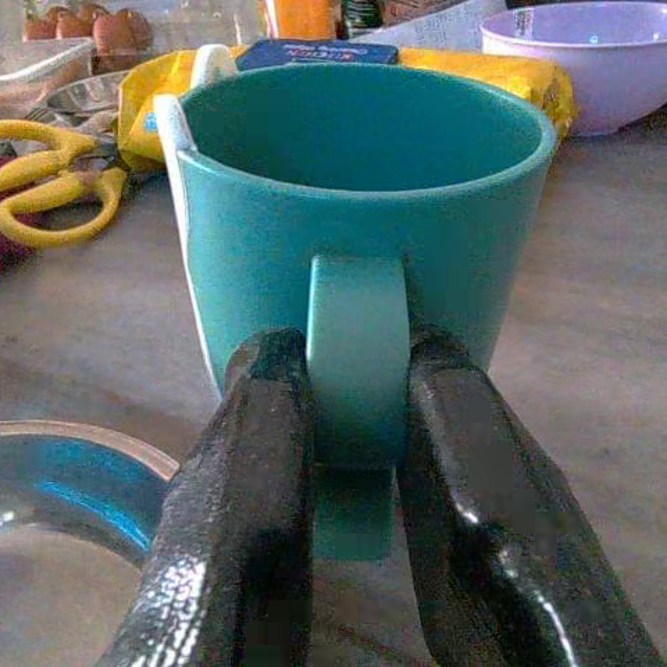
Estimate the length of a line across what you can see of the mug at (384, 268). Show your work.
Real size ≈ 7.1 cm
Opposite edges: (175, 208), (505, 304)
Size in pixels = √((505 − 175)² + (304 − 208)²) = 344 px
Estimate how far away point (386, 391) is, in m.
0.077
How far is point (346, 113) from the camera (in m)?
0.150
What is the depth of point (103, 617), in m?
0.135
